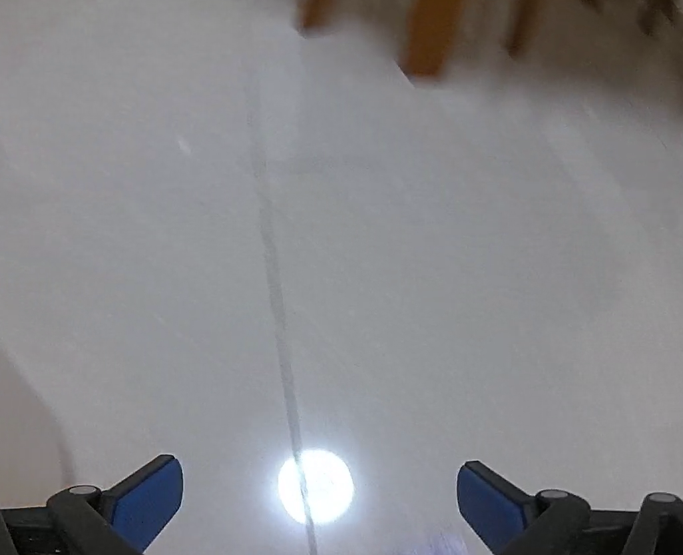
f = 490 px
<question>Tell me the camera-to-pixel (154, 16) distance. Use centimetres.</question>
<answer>84.6</answer>
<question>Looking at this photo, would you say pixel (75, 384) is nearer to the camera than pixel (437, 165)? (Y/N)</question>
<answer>Y.</answer>
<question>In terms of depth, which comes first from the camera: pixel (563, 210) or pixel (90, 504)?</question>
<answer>pixel (90, 504)</answer>
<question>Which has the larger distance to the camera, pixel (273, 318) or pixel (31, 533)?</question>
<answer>pixel (273, 318)</answer>
